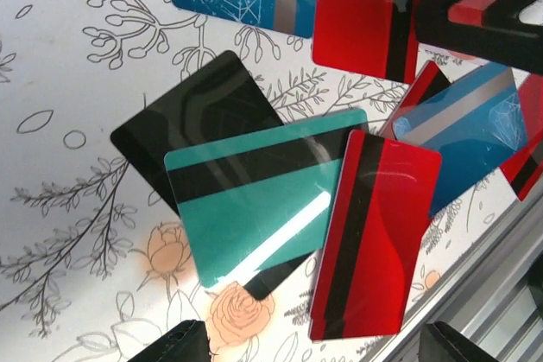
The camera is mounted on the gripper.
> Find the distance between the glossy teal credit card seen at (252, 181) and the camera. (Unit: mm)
Estimated at 146 millimeters.
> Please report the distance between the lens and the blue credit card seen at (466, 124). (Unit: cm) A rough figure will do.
Roughly 19 centimeters from the viewpoint.
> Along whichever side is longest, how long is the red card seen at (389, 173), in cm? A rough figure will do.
Best guess, 9 centimeters.
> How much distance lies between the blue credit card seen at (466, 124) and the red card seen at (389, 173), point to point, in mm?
Straight line: 56 millimeters.
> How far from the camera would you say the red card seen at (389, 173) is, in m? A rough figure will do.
I'd estimate 0.17 meters.
